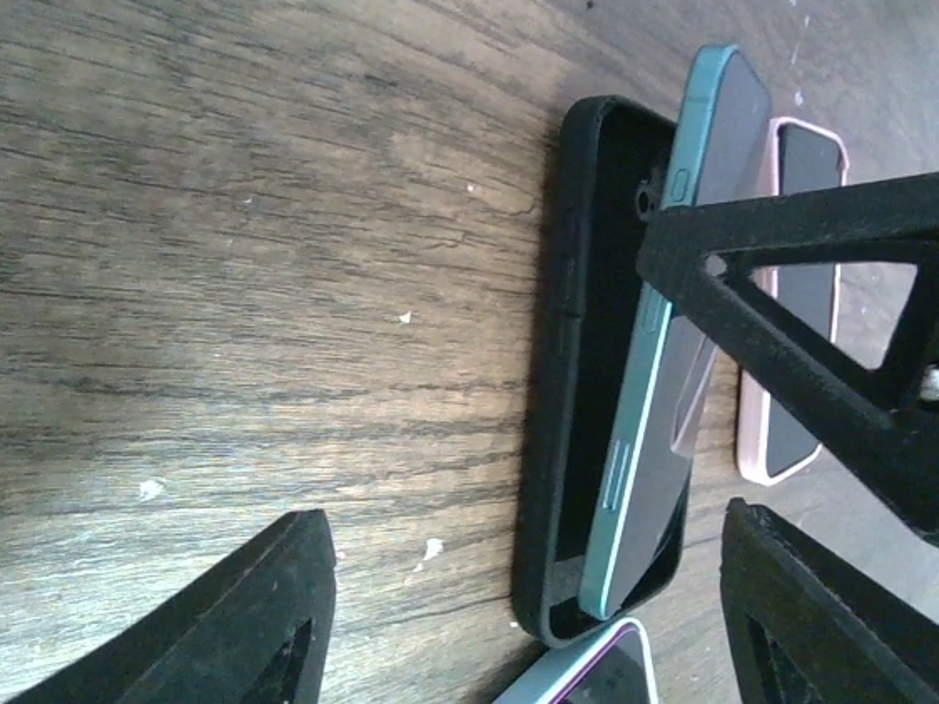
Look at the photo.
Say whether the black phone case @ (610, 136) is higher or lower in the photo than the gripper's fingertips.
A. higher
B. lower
A.
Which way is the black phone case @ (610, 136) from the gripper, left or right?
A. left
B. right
B.
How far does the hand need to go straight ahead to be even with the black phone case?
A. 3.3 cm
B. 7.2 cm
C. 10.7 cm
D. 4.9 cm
C.
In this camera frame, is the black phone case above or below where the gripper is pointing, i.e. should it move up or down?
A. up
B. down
A.
